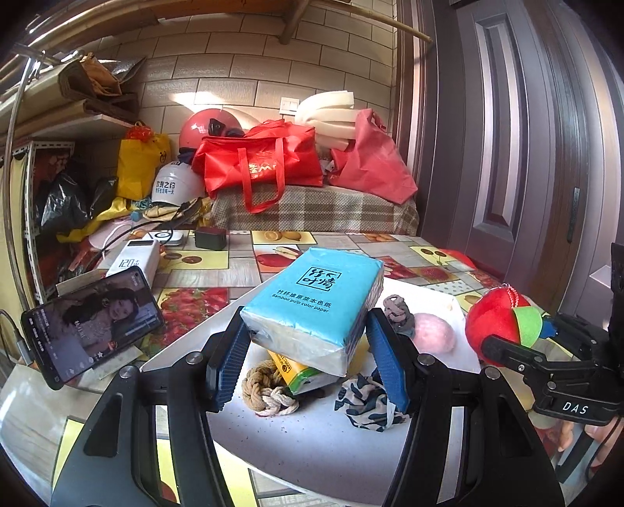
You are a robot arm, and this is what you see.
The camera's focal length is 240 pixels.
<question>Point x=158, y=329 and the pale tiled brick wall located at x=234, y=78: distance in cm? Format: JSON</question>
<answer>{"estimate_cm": 106.2}</answer>
